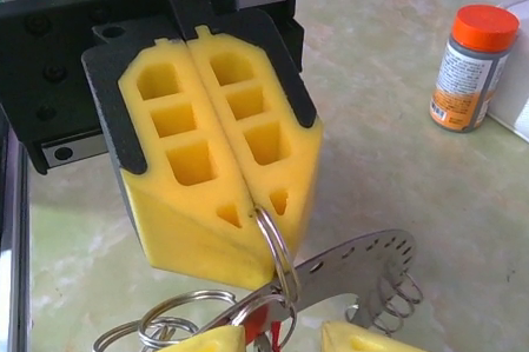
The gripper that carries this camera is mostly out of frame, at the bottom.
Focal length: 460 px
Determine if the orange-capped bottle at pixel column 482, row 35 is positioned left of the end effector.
No.
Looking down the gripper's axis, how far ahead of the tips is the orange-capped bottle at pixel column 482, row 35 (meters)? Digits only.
0.316
